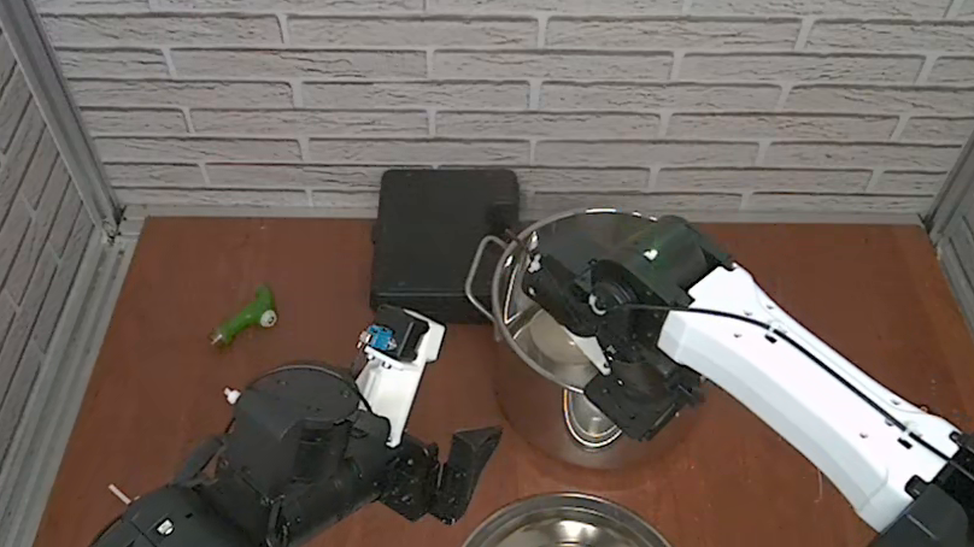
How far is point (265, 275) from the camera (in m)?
1.150
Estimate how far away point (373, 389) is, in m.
0.595
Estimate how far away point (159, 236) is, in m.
1.220
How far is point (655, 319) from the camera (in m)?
0.571
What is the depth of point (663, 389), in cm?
69.0
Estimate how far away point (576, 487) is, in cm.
97.2
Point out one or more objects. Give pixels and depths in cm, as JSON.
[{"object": "black plastic tool case", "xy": [429, 222], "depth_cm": 116.0}, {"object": "green plastic tap fitting", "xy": [259, 310], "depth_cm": 109.3}]
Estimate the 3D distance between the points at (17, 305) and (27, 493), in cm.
22.3
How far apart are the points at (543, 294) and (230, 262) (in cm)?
62.5
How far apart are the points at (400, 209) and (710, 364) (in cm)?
68.1
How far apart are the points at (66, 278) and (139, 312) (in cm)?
12.2
